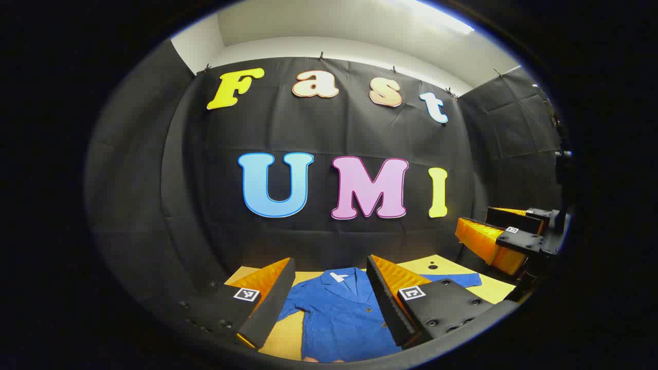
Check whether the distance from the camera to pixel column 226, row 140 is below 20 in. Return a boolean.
False
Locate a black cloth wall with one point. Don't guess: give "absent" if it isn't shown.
column 318, row 133
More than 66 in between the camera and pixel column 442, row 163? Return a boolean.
False
